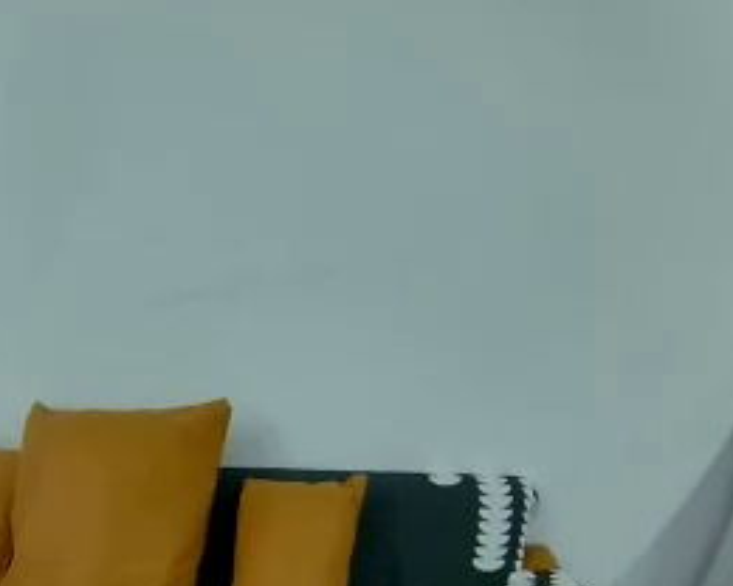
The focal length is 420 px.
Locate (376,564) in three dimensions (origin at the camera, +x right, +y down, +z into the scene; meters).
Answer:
(0.041, 0.378, 0.556)

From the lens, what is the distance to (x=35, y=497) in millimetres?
433

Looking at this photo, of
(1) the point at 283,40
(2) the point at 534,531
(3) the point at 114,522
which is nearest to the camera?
(3) the point at 114,522

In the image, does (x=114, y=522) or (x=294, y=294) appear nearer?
(x=114, y=522)

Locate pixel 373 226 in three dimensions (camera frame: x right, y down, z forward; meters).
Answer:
(0.010, -0.086, 0.606)

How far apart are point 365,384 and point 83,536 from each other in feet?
1.493

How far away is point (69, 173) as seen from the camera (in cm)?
58.2

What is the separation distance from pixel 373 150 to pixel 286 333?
10.71 inches

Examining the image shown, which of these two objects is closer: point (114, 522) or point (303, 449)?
point (114, 522)

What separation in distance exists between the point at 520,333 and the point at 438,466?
222 mm

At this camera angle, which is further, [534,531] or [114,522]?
[534,531]

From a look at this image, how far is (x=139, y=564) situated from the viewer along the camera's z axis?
401 mm

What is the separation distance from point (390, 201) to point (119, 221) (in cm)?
39.2

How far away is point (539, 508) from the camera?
656 mm

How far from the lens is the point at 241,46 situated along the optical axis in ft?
1.884

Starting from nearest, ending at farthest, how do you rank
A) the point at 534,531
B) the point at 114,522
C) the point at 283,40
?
the point at 114,522
the point at 283,40
the point at 534,531

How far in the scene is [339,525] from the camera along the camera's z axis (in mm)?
498

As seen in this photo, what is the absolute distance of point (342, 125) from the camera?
59.1cm

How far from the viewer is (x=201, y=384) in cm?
62.3

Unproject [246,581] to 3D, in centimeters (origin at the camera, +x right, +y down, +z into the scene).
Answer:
(-12.7, 36.5, 45.1)

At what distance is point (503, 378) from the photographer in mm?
631

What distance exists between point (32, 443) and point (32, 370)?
17.5 cm

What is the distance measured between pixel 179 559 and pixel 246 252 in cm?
43.5
